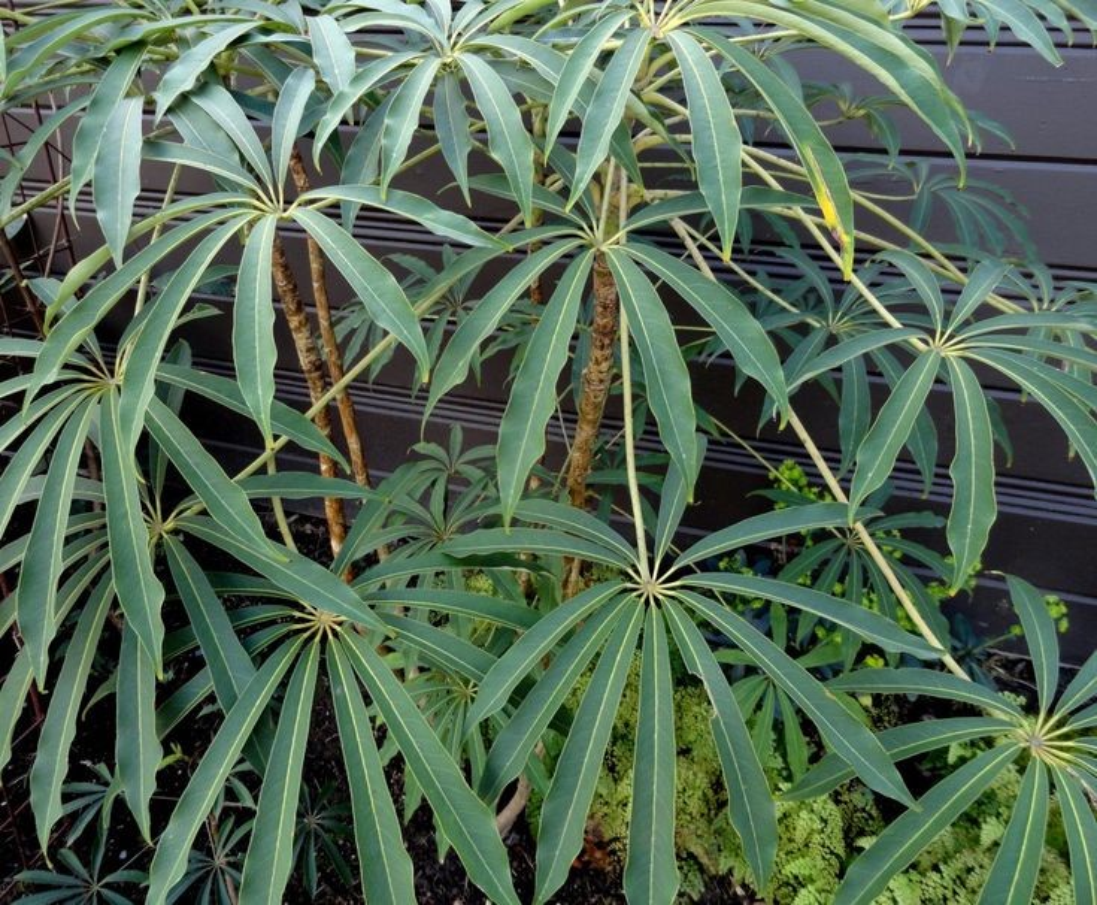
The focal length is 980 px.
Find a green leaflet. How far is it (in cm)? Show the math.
Position in the image: (730, 748)
Endpoints: (673, 602), (769, 877)
Size in the image = √((769 - 673)² + (877 - 602)²) = 291 px
Real size ≈ 18.4 cm
Distance = focal length · real size / size in the image = 980 · 18.4 / 291 = 62.0 cm
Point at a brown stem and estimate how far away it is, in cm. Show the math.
Position in the image: (591, 397)
Endpoints: (567, 598), (603, 257)
Size in the image = √((603 - 567)² + (598 - 257)²) = 343 px
Real size ≈ 26.5 cm
Distance = focal length · real size / size in the image = 980 · 26.5 / 343 = 75.7 cm
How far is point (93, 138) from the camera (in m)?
0.586
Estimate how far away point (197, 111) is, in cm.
62.7
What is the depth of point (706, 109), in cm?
55.0
